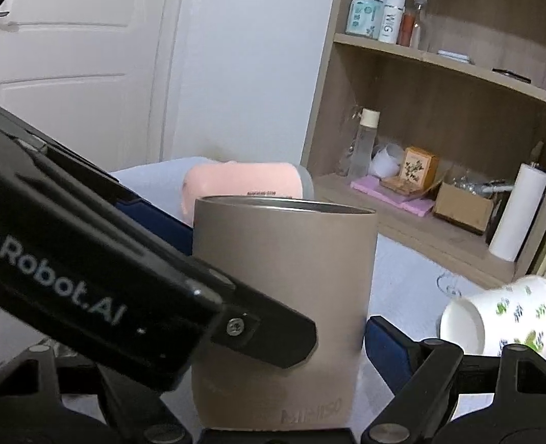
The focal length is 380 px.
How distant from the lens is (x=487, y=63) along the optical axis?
0.720 meters

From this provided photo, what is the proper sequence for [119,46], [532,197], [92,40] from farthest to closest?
[119,46] > [92,40] > [532,197]

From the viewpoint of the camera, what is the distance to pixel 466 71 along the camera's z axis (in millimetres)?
538

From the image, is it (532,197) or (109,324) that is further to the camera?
(532,197)

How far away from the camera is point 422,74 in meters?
0.821

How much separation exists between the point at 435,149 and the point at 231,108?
743 mm

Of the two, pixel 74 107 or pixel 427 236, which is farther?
pixel 74 107

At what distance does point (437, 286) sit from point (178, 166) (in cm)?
34.6

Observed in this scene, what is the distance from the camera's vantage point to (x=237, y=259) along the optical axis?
0.110 m

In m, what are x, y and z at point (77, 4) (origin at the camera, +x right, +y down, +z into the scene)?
(-0.636, -0.718, 0.971)

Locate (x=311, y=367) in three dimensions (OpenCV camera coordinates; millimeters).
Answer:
(11, 43, 108)

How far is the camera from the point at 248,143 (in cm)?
130.6

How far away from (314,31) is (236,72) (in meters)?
0.335

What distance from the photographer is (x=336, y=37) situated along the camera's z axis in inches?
25.95

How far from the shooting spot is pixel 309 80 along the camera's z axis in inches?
43.36

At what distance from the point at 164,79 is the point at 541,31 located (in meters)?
1.284

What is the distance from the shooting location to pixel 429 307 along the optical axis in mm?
289

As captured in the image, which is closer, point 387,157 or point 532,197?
point 532,197

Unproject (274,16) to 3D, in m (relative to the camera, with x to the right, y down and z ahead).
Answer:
(0.005, -0.670, 1.109)

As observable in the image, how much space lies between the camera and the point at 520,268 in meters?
0.555

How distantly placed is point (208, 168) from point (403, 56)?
0.471 metres

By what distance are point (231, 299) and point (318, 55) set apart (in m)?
1.115

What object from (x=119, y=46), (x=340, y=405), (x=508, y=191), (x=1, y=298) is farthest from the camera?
(x=119, y=46)
